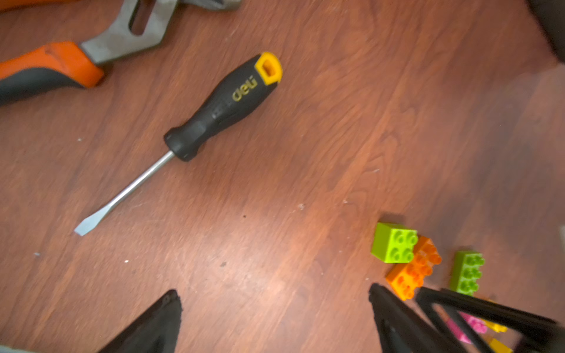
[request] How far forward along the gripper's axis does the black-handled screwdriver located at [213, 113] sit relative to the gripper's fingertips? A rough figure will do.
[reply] 0.07 metres
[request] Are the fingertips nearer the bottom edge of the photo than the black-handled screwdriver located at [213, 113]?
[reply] yes
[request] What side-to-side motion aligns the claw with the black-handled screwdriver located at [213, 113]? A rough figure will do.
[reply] left by 0.04 metres
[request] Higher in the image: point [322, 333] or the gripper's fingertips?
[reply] the gripper's fingertips
